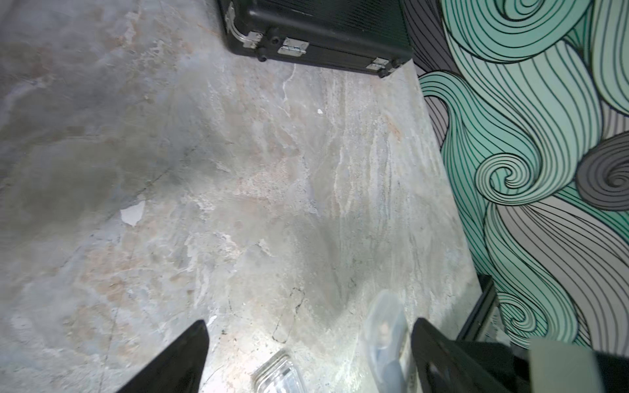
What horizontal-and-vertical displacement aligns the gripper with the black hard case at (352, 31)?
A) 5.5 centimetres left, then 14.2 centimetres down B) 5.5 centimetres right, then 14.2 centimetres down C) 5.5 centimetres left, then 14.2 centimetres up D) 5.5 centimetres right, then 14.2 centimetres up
D
